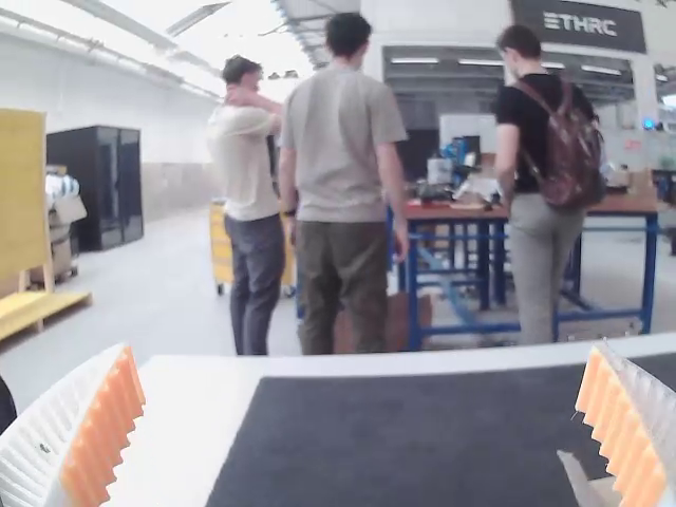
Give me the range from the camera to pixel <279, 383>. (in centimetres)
Along the camera's viewing axis, pixel <279, 383> is 98 centimetres out.

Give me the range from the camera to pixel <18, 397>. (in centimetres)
Along the camera's viewing axis, pixel <18, 397> is 249 centimetres out.

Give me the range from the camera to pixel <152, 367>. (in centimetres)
Along the camera's viewing axis, pixel <152, 367> is 107 centimetres out.

